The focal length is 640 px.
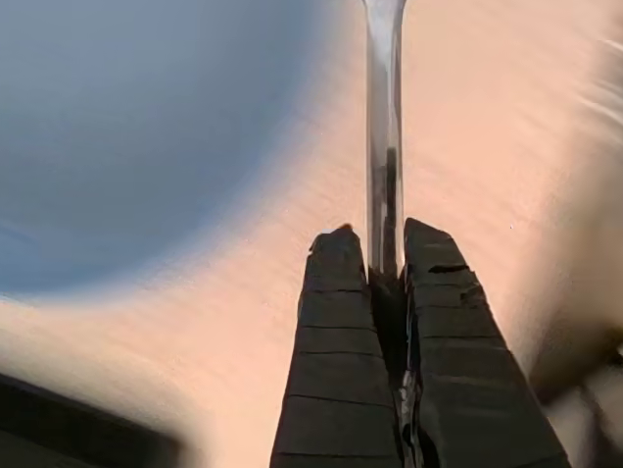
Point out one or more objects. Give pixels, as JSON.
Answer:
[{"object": "silver fork", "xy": [384, 110]}]

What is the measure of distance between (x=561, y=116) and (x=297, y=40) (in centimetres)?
9.7

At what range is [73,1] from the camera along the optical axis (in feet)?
0.762

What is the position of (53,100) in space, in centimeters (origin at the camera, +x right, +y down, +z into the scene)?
(-9.5, -4.8, 23.7)

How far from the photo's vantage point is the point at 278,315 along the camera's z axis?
242mm

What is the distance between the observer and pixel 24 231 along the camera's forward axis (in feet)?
0.791

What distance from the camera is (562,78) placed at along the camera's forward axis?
22.5 cm

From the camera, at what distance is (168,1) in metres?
0.228

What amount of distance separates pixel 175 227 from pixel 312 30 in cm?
8.4

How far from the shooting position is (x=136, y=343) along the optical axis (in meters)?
0.249

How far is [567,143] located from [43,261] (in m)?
0.197

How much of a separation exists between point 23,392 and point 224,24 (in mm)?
163

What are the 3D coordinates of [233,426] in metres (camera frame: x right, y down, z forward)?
(-0.032, 0.078, 0.252)

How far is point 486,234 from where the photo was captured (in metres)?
0.233

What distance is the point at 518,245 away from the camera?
232 millimetres
